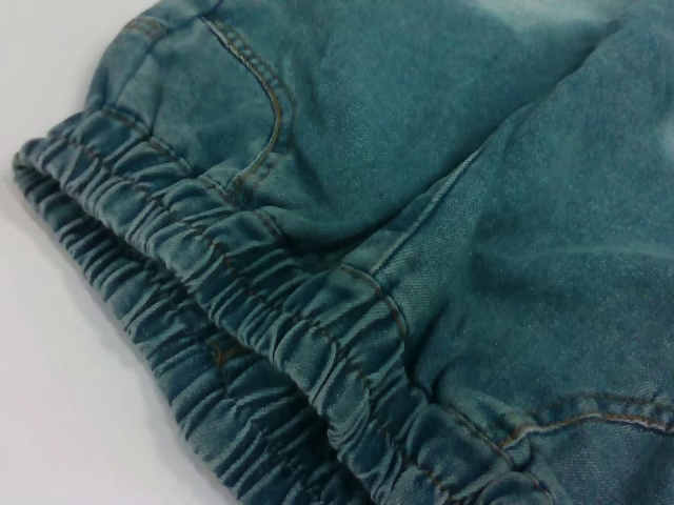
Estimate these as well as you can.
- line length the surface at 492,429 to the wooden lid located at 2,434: Not in the image
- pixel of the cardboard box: Not found
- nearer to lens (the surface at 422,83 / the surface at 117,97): The surface at 117,97
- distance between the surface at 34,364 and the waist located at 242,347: 67 mm
